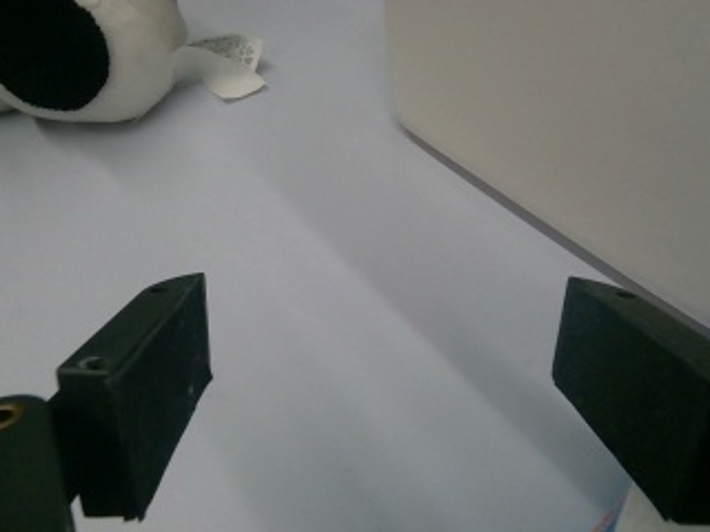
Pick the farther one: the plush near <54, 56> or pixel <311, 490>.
the plush near <54, 56>
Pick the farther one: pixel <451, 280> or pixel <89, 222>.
pixel <89, 222>
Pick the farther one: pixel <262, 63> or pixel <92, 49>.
pixel <262, 63>
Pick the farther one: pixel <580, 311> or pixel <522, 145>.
pixel <522, 145>
